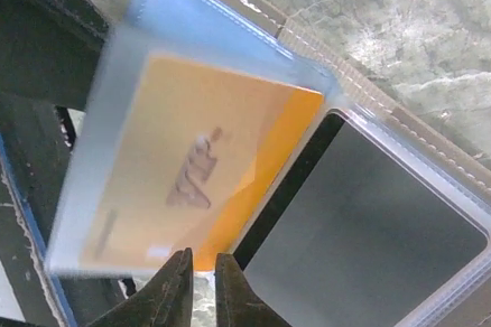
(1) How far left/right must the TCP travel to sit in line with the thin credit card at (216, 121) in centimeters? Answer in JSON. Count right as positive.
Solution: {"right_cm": 0.5}
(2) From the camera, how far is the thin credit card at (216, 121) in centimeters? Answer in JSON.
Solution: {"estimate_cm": 13.9}
